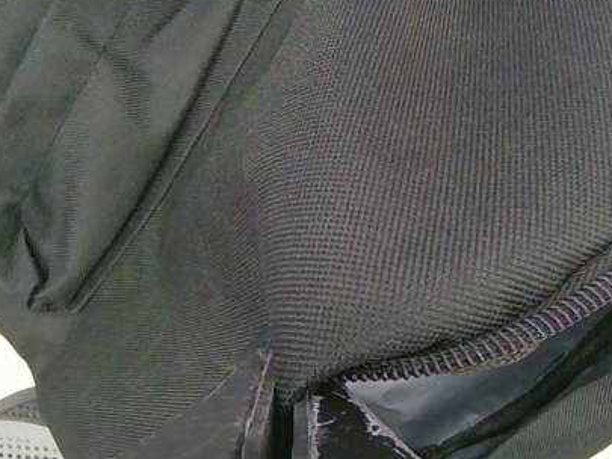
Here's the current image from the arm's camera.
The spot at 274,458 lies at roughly 3.6 inches from the camera.
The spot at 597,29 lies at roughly 6.0 inches from the camera.
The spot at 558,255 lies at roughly 4.9 inches from the camera.
